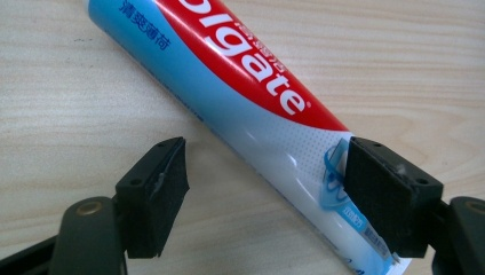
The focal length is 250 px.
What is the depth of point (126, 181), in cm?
6.2
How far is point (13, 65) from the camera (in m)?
0.098
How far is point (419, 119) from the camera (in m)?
0.146
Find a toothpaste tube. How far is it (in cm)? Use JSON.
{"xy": [184, 37], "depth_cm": 7.5}
